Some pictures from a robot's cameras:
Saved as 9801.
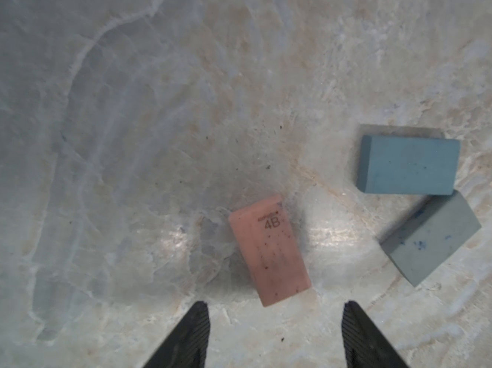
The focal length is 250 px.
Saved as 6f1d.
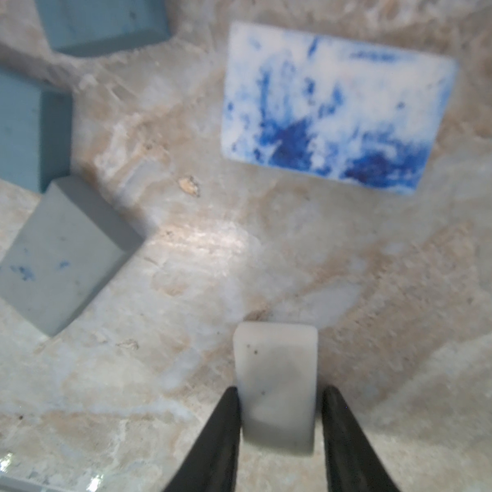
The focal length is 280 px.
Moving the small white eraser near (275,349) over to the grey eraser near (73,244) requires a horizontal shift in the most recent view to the left.
